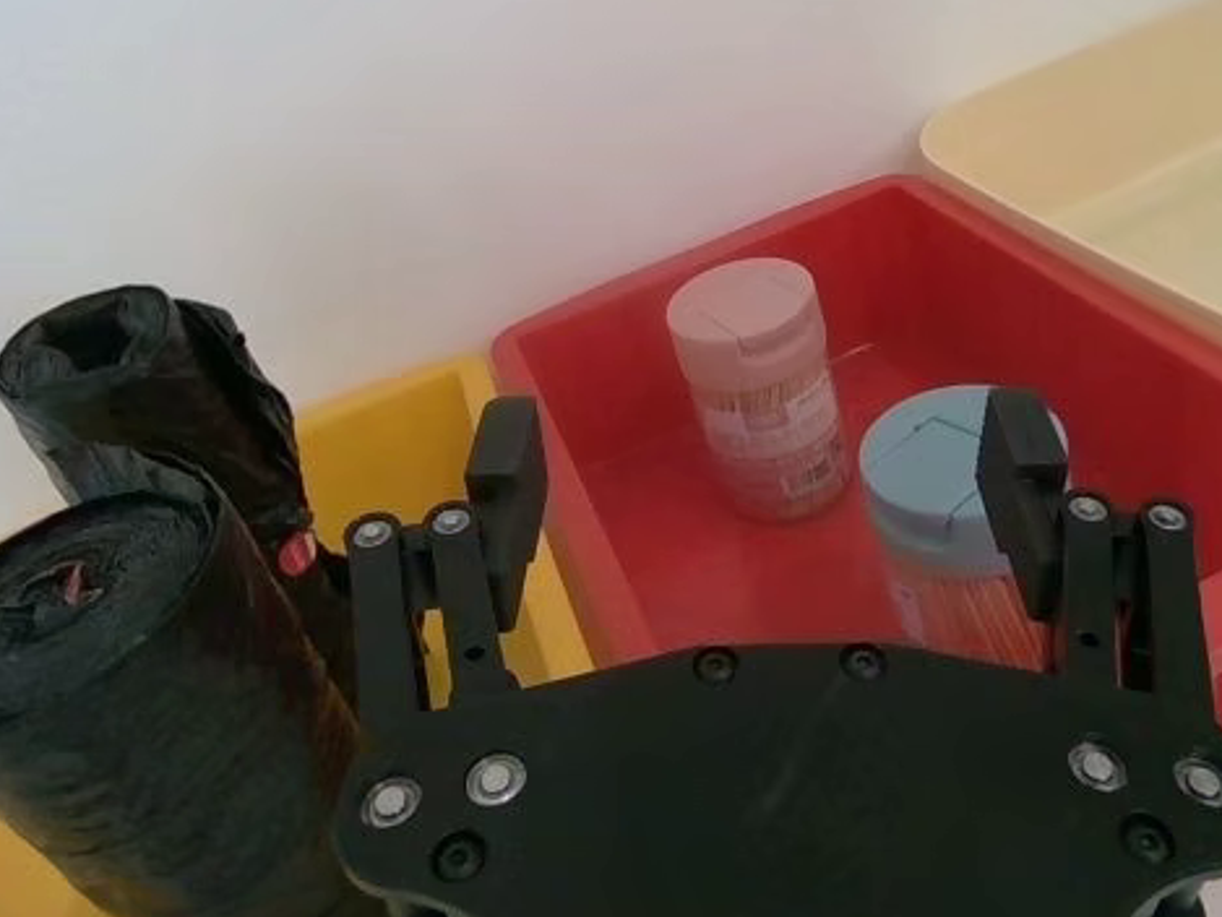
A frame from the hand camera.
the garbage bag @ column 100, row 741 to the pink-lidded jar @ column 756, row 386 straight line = 22.4 cm.
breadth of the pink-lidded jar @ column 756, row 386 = 4.8 cm.
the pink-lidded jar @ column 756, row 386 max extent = 9.2 cm.
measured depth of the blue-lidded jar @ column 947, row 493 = 24.1 cm.
